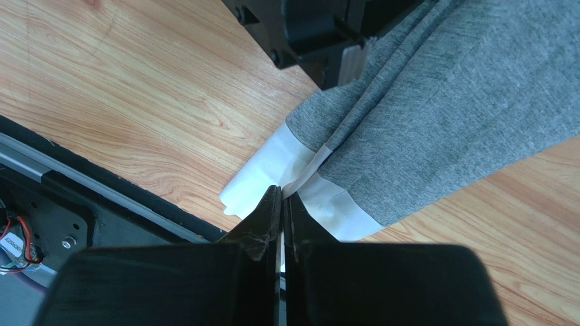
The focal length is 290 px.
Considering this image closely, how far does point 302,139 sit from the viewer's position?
0.536ft

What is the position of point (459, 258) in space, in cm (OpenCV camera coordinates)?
(2.0, 1.1, 3.3)

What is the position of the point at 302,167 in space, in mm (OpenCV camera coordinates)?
(10, 3, 171)

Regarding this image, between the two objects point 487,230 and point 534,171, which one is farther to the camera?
point 487,230

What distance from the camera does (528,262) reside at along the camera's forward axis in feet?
0.553

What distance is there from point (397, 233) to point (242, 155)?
109 mm

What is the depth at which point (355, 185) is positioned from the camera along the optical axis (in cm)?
16.5

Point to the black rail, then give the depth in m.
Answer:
(89, 183), 0.241 m

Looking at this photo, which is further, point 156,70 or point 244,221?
point 156,70

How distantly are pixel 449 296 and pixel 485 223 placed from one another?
0.165 m

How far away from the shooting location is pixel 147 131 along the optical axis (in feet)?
0.635

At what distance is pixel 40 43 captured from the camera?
18.3 cm

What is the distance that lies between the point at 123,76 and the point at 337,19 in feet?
0.546

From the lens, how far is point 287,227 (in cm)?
9.3

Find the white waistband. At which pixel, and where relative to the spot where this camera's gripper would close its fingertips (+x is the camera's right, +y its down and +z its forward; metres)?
(272, 170), offset (-0.008, -0.012, 0.027)

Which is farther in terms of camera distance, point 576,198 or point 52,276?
point 52,276

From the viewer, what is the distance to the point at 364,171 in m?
0.159

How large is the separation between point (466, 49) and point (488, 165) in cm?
5.7

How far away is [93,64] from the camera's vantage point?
0.591ft
